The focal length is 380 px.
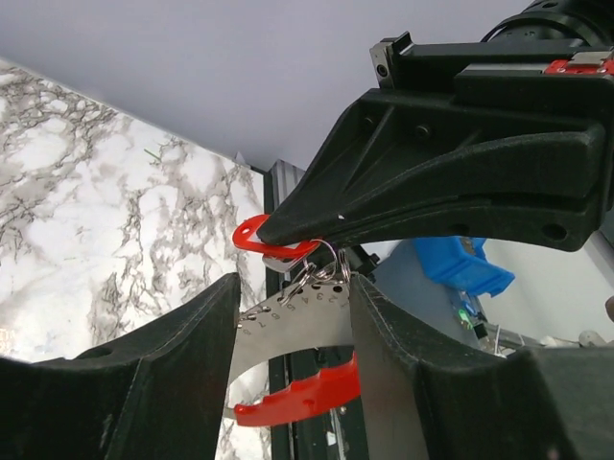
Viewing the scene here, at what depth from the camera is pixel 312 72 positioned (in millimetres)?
642

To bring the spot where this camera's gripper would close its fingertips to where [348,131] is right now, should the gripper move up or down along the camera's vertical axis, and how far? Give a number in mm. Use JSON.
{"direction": "up", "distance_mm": 67}

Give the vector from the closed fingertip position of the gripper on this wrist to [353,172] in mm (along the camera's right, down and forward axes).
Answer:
(25, -45, 7)

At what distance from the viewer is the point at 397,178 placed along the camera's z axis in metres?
0.138

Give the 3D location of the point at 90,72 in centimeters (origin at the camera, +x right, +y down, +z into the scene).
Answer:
(-34.8, -25.8, 59.1)

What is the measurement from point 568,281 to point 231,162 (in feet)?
6.894

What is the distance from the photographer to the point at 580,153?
107mm

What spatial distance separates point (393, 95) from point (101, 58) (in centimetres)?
59.1

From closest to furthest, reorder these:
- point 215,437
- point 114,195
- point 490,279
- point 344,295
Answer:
1. point 215,437
2. point 344,295
3. point 114,195
4. point 490,279

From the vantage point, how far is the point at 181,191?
582 millimetres

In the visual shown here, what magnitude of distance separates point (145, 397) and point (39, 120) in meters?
0.585

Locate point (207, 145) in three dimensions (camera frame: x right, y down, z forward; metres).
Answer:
(-0.197, -0.173, 0.724)

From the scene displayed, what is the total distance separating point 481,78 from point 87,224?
46.9 centimetres

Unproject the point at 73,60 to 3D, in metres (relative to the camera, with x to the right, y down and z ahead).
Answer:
(-0.366, -0.270, 0.576)

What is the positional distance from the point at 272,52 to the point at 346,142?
0.505 m

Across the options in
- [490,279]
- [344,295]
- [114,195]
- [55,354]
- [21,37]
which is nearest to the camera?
[344,295]

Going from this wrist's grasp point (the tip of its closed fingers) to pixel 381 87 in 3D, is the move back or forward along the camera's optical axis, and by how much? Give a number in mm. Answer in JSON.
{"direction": "forward", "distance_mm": 25}

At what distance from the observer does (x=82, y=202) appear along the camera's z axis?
47.0cm

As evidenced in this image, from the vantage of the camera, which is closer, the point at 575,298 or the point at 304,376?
the point at 304,376

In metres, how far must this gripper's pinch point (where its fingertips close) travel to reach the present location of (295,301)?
0.031

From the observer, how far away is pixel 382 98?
0.164 meters

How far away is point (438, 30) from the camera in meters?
0.615

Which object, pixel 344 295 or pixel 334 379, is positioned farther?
pixel 334 379

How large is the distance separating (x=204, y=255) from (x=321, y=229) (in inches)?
16.38

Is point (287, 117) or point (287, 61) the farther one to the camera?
point (287, 117)

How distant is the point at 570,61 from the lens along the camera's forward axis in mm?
113

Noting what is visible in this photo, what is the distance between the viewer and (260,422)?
237 millimetres
